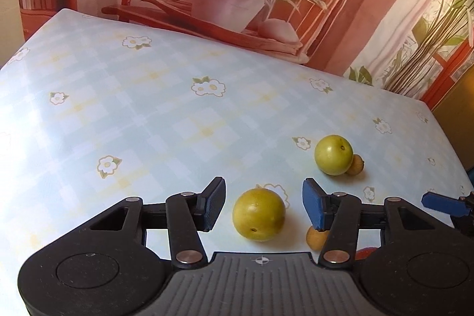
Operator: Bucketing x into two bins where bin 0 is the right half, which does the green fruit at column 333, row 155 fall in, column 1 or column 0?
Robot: Column 0
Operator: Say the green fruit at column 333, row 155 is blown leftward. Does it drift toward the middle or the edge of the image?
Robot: The middle
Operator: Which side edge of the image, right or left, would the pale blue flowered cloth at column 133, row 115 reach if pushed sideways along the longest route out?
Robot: Right
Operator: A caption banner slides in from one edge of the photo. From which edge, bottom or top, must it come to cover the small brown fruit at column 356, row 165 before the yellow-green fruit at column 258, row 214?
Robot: Top
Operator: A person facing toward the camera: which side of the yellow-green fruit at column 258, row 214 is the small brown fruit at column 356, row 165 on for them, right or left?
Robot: Left
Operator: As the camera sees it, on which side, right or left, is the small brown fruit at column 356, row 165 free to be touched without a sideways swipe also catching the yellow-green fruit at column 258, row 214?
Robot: Right
